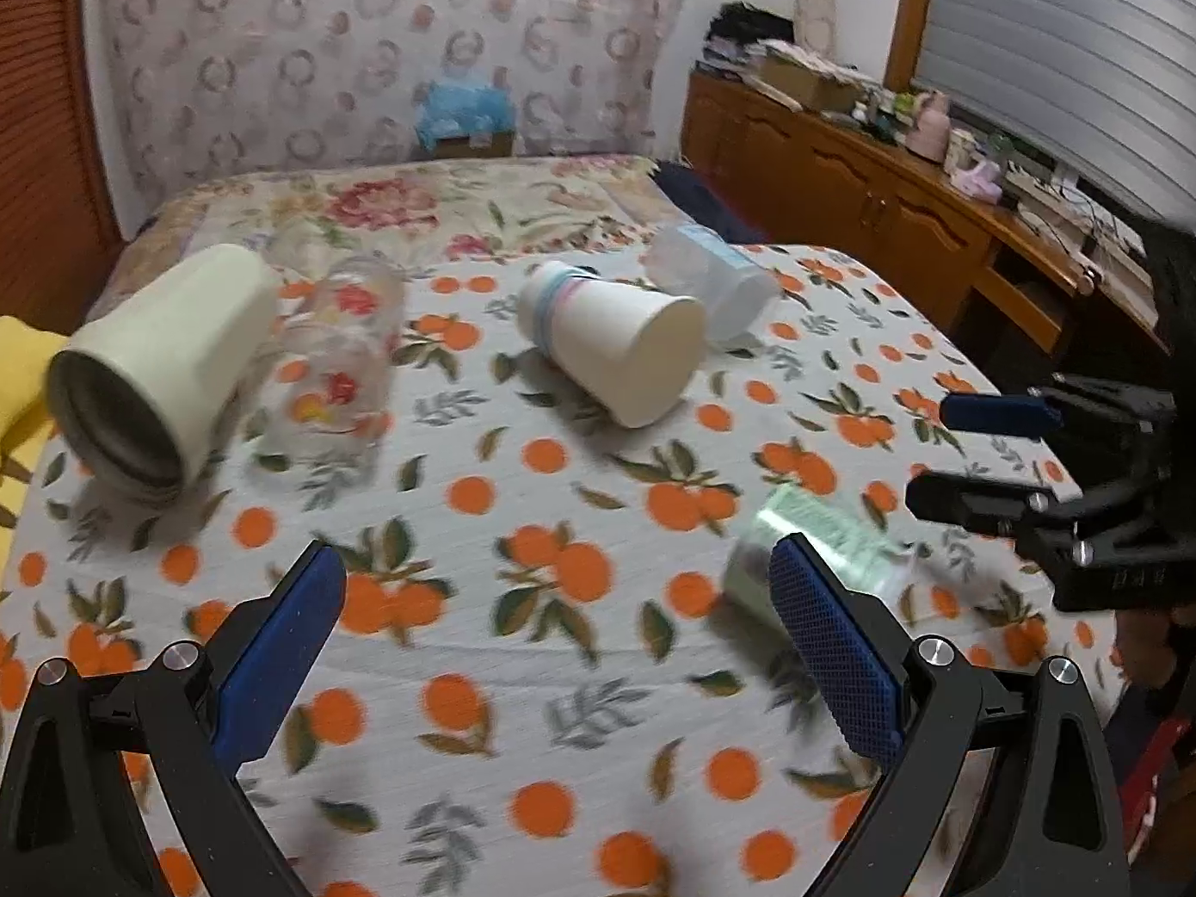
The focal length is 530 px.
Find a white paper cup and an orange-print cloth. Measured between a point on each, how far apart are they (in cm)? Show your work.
White paper cup: at (620, 342), depth ~ 23.3 cm
Orange-print cloth: at (525, 515), depth ~ 22.7 cm
Difference in the image plane ~ 8.7 cm
Depth difference = 23.3 - 22.7 = 0.6 cm
Distance = sqrt(difference in the image plane**2 + depth difference**2) = sqrt(8.7**2 + 0.6**2) = 8.7 cm
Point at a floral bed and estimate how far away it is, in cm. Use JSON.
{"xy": [404, 204], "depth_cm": 112.2}
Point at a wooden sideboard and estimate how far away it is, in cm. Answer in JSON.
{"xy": [903, 213], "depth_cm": 120.8}
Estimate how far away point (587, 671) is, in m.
0.175
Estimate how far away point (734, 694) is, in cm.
17.0
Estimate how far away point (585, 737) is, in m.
0.156
